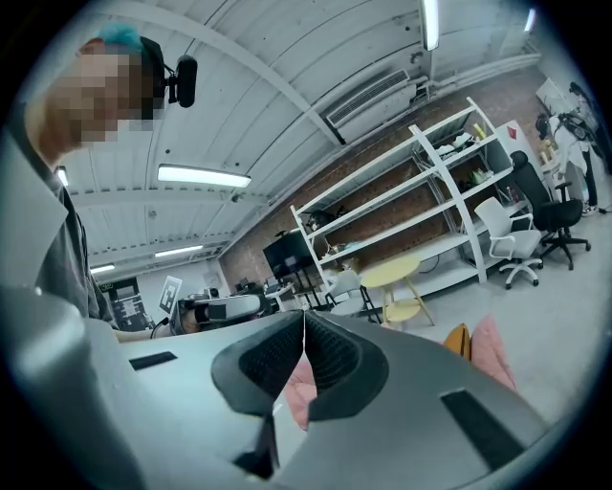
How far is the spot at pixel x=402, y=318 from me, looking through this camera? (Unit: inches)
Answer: I'd say 43.5 inches.
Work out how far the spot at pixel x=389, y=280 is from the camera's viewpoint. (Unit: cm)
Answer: I'd say 104.6 centimetres.
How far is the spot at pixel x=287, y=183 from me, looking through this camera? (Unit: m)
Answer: I'd say 3.090 metres.
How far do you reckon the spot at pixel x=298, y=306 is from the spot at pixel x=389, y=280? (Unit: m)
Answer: Best guess: 2.672 metres.
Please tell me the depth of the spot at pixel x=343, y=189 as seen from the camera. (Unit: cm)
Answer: The depth is 201.4 centimetres.
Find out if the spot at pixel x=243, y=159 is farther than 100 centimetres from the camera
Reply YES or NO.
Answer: YES.
